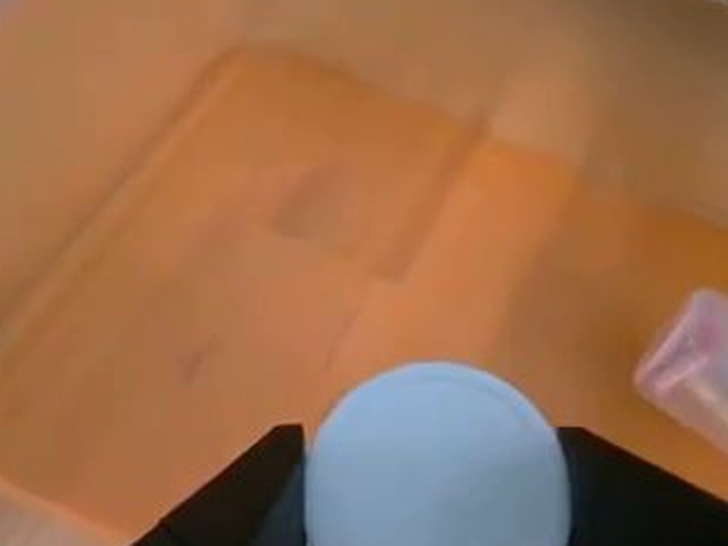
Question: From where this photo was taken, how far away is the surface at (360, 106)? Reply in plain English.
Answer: That's 25.3cm.

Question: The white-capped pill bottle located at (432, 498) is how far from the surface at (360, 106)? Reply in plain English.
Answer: Straight line: 18.0cm.

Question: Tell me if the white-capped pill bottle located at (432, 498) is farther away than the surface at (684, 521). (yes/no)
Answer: yes

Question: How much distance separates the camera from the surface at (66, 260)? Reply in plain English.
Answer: I'd estimate 21.1cm.

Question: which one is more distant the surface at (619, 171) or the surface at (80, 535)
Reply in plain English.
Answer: The surface at (619, 171) lies farther out.

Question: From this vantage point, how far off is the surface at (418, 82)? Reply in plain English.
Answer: Estimated at 25.3cm.

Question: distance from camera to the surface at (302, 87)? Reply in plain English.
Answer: The camera is 25.4cm from the surface at (302, 87).

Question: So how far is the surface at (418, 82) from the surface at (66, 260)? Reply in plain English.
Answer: Around 12.4cm.

